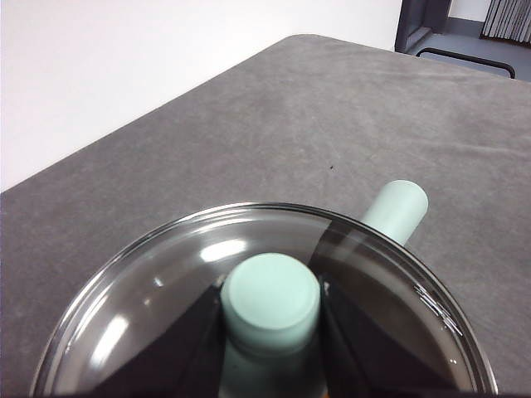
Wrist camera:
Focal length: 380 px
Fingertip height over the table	17.6 cm
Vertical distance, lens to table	28.2 cm
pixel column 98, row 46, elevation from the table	10.9 cm
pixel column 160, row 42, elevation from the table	8.5 cm
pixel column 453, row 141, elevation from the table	0.0 cm
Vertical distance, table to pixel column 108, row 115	2.3 cm
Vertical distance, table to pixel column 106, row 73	7.5 cm
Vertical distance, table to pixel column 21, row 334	0.0 cm
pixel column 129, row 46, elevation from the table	9.5 cm
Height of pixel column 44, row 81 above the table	9.4 cm
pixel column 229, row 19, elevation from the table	7.7 cm
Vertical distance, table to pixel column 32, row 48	13.1 cm
